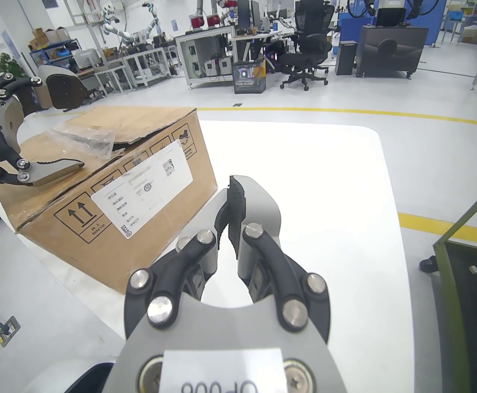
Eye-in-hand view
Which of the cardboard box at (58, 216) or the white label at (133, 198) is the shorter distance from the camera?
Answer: The cardboard box.
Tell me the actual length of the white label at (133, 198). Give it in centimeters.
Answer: 12.7 cm.
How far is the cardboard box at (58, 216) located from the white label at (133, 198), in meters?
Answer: 0.072 m.
